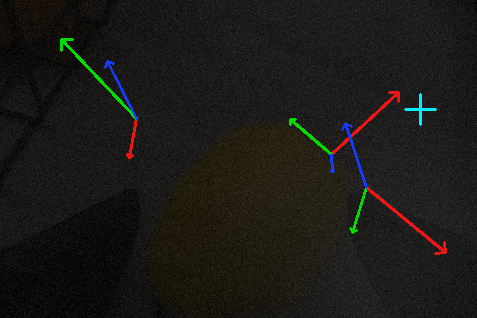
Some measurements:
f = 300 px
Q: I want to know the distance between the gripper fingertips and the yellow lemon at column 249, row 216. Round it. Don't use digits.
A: four centimetres
